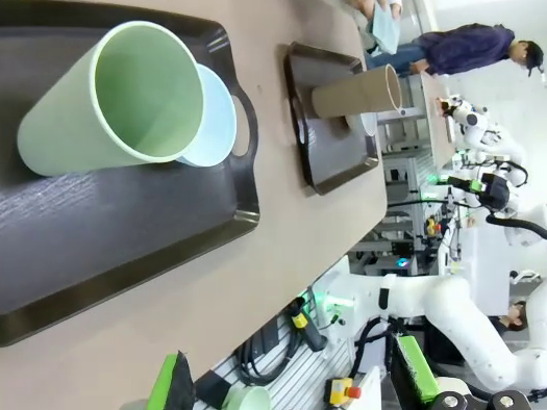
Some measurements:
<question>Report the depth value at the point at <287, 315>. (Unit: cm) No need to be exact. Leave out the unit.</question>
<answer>87</answer>
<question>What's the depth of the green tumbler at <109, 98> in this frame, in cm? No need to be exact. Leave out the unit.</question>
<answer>28</answer>
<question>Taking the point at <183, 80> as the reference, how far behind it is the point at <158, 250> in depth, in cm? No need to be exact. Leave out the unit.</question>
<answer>16</answer>
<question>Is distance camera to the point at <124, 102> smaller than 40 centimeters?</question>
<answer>yes</answer>
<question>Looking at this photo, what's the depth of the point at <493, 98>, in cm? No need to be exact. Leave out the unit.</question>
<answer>347</answer>
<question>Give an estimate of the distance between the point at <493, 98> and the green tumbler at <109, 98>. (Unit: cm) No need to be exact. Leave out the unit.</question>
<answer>418</answer>
